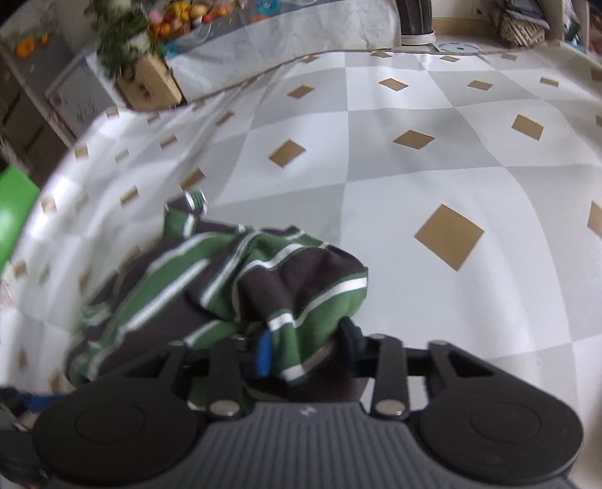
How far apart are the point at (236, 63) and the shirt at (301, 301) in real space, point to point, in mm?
My estimate is 1526 millimeters.
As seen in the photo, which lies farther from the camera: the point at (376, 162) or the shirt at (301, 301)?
That's the point at (376, 162).
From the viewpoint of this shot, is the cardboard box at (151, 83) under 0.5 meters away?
no
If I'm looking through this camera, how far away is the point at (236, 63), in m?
Its depth is about 1.178 meters.
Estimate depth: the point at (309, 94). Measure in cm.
About 43.9 centimeters.
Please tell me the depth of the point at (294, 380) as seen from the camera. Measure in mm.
Looks like 120 millimeters.
